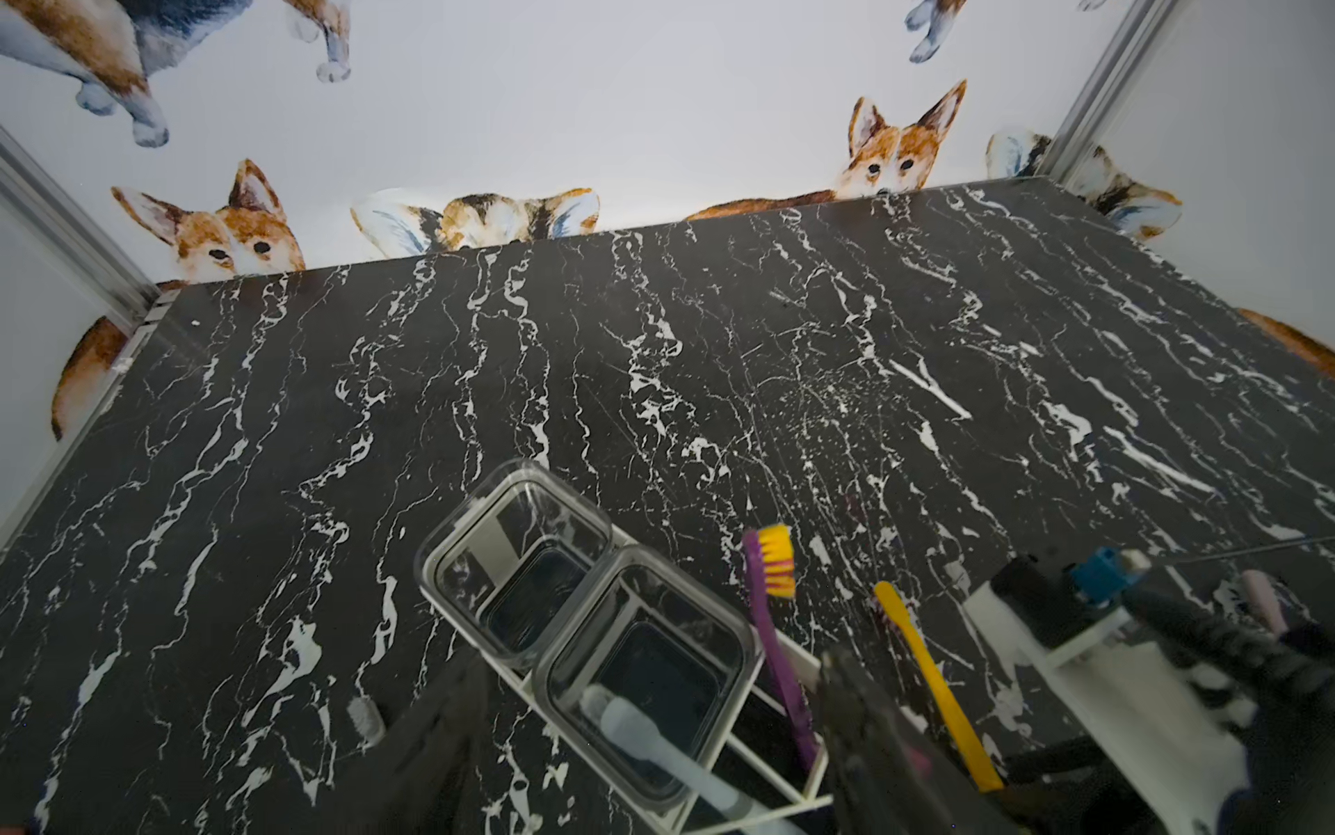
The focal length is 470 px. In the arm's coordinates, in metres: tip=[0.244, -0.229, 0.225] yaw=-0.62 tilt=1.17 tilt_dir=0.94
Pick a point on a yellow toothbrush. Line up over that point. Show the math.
Yellow toothbrush: pixel (989, 778)
Spot straight below the gripper: (644, 773)
Gap right in the picture ≈ 0.177 m
Gap up in the picture ≈ -0.004 m
Picture right, in the arm's axes = (cos(yaw), sin(yaw)) = (cos(-0.62), sin(-0.62)) = (0.814, -0.581)
Picture up, in the arm's axes = (-sin(yaw), cos(yaw)) = (0.581, 0.814)
Move = gap right * picture right + gap up * picture up = 0.177 * (0.814, -0.581) + (-0.004) * (0.581, 0.814) = (0.142, -0.106) m
Goal = tip + move = (0.244, -0.229) + (0.142, -0.106) = (0.386, -0.335) m
Distance to move = sqrt(0.142^2 + (-0.106)^2) = 0.177 m
Lined up before the move (within 0.02 m)? 0.177 >= 0.02, so no
